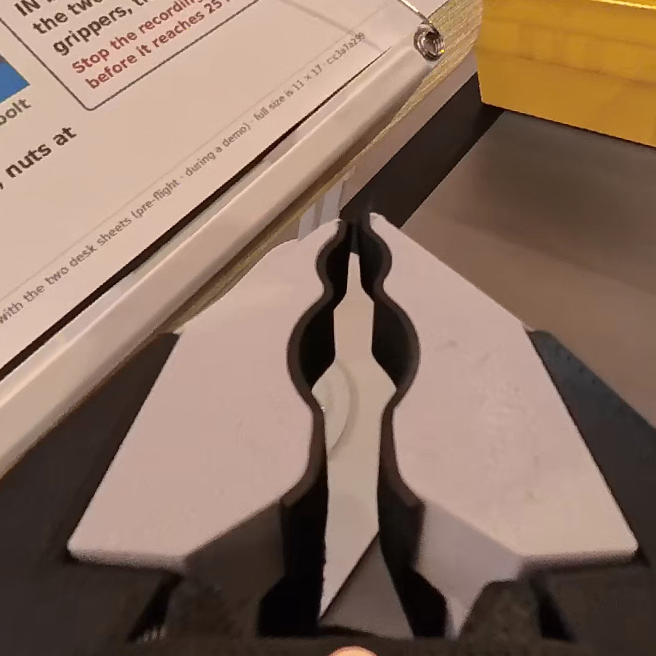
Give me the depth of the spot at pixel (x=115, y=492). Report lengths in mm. 73
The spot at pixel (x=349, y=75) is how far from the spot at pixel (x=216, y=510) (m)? 0.164
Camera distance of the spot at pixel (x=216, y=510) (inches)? 2.8
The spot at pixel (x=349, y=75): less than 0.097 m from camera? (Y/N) N
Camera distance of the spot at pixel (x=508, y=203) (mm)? 382
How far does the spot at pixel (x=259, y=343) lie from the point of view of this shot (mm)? 94
